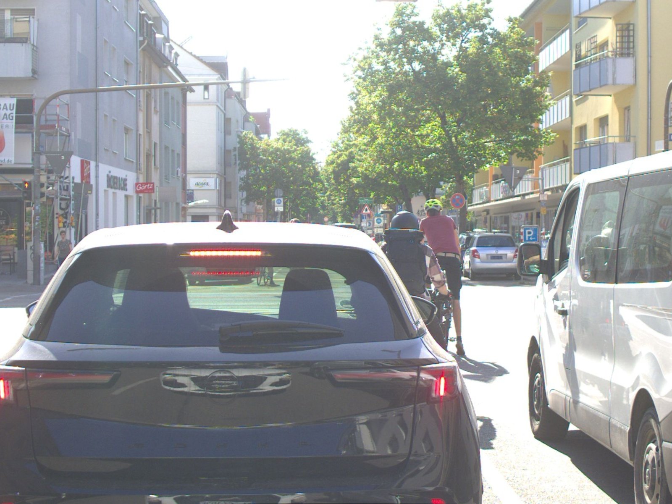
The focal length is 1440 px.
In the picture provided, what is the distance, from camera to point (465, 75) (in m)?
52.2

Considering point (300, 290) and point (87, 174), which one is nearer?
point (300, 290)

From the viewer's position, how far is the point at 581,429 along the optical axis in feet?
34.0

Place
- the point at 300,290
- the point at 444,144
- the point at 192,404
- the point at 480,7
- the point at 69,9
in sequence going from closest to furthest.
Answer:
1. the point at 192,404
2. the point at 300,290
3. the point at 69,9
4. the point at 480,7
5. the point at 444,144

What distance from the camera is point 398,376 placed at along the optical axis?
456 centimetres

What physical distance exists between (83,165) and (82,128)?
119cm

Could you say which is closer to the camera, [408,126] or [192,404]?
[192,404]

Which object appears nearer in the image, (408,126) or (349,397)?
(349,397)

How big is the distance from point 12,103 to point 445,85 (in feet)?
56.3

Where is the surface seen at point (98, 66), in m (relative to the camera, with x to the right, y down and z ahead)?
(-8.20, -6.36, 49.51)

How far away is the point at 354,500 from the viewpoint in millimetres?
4564

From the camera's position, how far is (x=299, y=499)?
4540 mm

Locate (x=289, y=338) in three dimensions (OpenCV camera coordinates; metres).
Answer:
(-0.15, 0.28, 4.64)

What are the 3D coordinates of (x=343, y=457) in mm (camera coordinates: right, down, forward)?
(23, 650, 4593)

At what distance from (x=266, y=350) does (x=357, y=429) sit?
0.40 meters

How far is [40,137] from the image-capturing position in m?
45.5

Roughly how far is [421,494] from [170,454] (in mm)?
800

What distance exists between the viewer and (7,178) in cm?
4682

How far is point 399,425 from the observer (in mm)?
4637

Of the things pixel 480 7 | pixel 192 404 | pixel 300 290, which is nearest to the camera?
pixel 192 404

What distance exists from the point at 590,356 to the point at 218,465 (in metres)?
4.79

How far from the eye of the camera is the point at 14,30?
47.0 m

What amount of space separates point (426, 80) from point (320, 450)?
50.5 m
